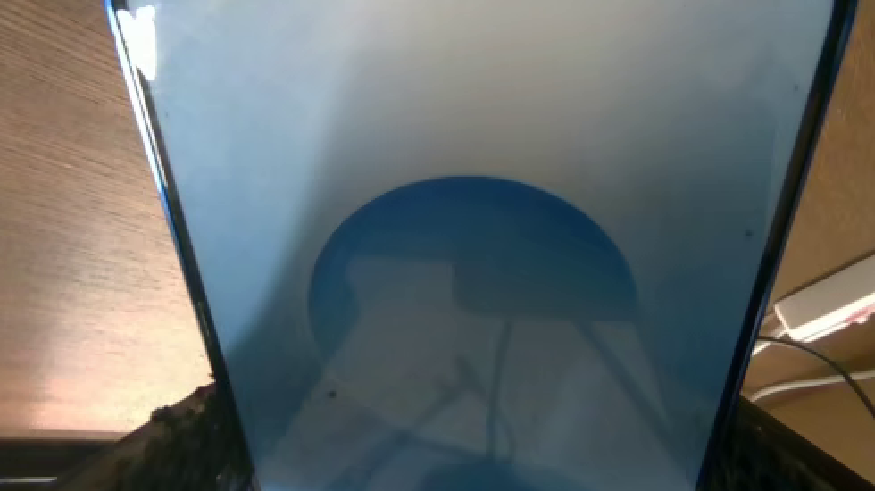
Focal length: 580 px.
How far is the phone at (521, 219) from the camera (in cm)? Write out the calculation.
True span ≈ 7.5 cm
Edges: (168, 219), (793, 219)
Apparent span = 793 − 168 = 625 px
Distance from the camera = focal length × true span ÷ apparent span = 580 × 7.5 ÷ 625 = 7.0 cm
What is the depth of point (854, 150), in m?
0.290
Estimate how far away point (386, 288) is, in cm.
7.4
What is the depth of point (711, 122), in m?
0.064
